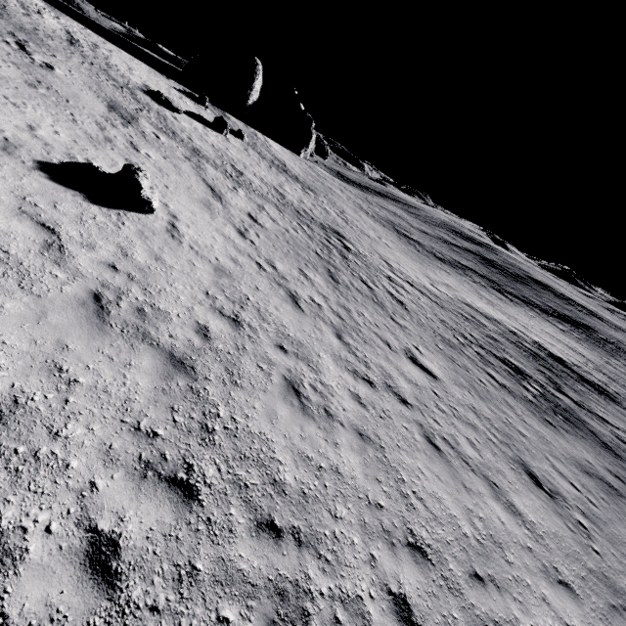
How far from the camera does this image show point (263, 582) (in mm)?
3857

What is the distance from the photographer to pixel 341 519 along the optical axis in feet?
16.8

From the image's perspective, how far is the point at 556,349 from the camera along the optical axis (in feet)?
85.5

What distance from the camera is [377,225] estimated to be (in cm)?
3731

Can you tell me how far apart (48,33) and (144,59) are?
54.2 ft

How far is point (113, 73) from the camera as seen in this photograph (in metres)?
19.6

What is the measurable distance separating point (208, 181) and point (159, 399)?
13087 millimetres

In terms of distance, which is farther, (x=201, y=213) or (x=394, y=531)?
(x=201, y=213)

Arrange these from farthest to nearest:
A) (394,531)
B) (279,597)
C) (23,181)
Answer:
(23,181), (394,531), (279,597)

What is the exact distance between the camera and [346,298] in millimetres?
13328

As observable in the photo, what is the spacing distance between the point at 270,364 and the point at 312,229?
47.5 feet

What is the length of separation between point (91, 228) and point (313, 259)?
9.45m

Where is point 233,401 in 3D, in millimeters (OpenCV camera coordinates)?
(-1464, 1626, 5750)

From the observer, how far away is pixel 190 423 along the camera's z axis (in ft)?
16.2

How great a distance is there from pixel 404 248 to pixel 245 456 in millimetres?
31824

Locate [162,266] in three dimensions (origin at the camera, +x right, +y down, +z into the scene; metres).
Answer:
(-3.70, -1.14, 7.71)

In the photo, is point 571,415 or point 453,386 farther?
point 571,415

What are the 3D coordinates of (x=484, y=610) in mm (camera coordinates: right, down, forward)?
(2847, 4940, 5191)

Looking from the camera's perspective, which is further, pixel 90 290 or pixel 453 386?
pixel 453 386

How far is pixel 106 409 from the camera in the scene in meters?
4.38

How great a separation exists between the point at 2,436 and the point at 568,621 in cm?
973

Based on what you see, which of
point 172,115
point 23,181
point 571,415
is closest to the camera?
point 23,181

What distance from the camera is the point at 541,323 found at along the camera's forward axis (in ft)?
107
